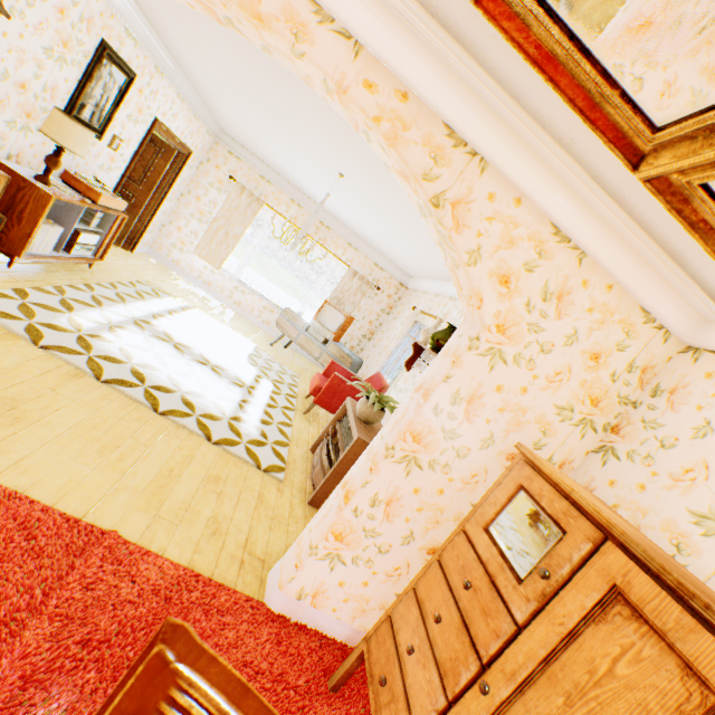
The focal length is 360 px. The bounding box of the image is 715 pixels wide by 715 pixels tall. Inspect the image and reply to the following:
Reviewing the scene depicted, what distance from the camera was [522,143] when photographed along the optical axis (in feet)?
5.85

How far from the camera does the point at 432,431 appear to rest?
2.20 meters

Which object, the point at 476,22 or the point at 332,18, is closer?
the point at 476,22

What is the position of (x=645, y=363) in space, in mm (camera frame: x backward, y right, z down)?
(-2244, 1806, 39)

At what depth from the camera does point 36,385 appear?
2.78m

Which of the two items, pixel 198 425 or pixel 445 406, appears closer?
pixel 445 406

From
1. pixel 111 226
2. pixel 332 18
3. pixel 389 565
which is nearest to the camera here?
pixel 332 18

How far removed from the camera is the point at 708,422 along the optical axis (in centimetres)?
188

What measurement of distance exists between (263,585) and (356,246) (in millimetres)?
7478

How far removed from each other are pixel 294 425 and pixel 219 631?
320cm

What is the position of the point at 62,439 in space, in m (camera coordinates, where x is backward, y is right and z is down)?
(-2.51, -2.07, 0.58)

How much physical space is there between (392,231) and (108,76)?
413 cm

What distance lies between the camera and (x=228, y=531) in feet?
8.99

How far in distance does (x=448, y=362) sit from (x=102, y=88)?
5447 mm

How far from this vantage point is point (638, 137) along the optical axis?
1425 mm

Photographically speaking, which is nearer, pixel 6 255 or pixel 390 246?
pixel 6 255

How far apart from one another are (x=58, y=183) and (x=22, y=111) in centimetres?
78

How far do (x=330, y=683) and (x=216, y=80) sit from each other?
6.37m

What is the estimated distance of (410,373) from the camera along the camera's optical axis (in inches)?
188

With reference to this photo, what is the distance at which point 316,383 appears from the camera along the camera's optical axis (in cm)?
577

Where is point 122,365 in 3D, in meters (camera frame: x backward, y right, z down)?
(-3.68, -2.42, 0.09)

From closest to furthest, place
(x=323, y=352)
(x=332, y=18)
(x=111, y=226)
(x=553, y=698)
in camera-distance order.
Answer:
(x=553, y=698)
(x=332, y=18)
(x=111, y=226)
(x=323, y=352)

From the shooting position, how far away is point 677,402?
2072 mm
